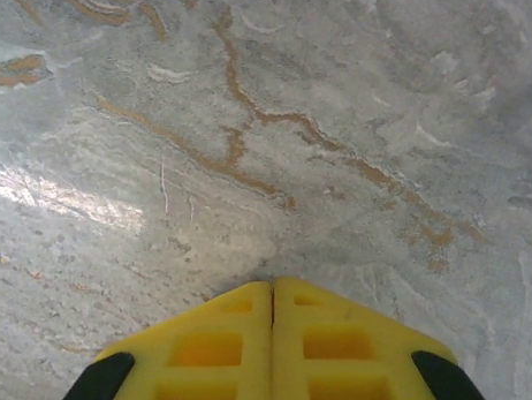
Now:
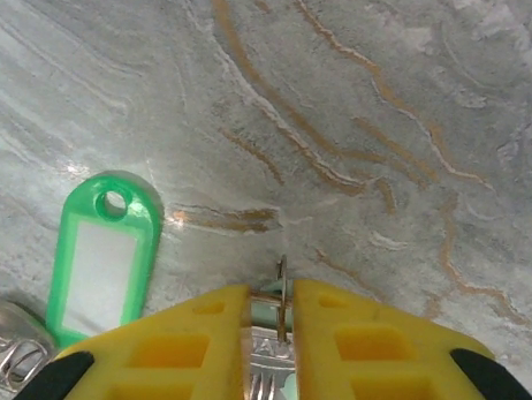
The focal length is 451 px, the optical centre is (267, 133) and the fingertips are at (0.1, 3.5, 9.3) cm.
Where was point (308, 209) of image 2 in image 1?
[74, 48]
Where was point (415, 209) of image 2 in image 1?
[188, 31]
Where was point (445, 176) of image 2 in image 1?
out of view
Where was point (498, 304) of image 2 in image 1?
[304, 131]
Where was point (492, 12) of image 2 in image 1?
out of view
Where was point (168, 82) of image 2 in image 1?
out of view
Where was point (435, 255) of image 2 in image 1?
[224, 82]
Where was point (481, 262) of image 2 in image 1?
[275, 83]
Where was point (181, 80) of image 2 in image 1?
out of view
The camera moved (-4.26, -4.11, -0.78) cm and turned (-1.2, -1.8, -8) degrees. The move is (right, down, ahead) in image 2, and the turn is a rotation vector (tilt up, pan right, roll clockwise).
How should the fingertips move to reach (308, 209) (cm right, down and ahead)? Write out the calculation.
In image 1: (74, 48)
Lens distortion: small
Without the rotation = (74, 48) rotated by (1.2, 1.8, 8) degrees = (104, 14)
Parallax in x = 104 − 308 = -204 px
Pixels from centre = 104 − 267 = -163 px
Depth = (focal length × move right − pixels from centre × move ahead) ÷ parallax = (451 × (-4.26) − (-163) × (-0.78)) ÷ (-204) = (-1921.26 − 127.14) ÷ (-204) = -2048.4 ÷ (-204) = 10.0 cm
Right of the camera = (x − centre x) × depth ÷ focal length = (308 − 267) × 10.0 ÷ 451 = 0.9 cm
Down from the camera = (y − centre y) × depth ÷ focal length = (209 − 133) × 10.0 ÷ 451 = 1.7 cm
From the fingertips = (right, down, depth) − fingertips = (0.9, 1.7, 10.0) − (0.1, 3.5, 9.3) = (0.8, -1.8, 0.7) cm
Between the fingers? maybe
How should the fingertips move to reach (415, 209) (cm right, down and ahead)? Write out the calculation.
In image 1: (188, 31)
Lens distortion: small
Without the rotation = (188, 31) rotated by (1.2, 1.8, 8) degrees = (218, 12)
Parallax in x = 218 − 415 = -197 px
Pixels from centre = 218 − 267 = -49 px
Depth = (focal length × move right − pixels from centre × move ahead) ÷ parallax = (451 × (-4.26) − (-49) × (-0.78)) ÷ (-197) = (-1921.26 − 38.22) ÷ (-197) = -1959.48 ÷ (-197) = 9.9 cm
Right of the camera = (x − centre x) × depth ÷ focal length = (415 − 267) × 9.9 ÷ 451 = 3.2 cm
Down from the camera = (y − centre y) × depth ÷ focal length = (209 − 133) × 9.9 ÷ 451 = 1.7 cm
From the fingertips = (right, down, depth) − fingertips = (3.2, 1.7, 9.9) − (0.1, 3.5, 9.3) = (3.1, -1.8, 0.6) cm
Between the fingers? maybe
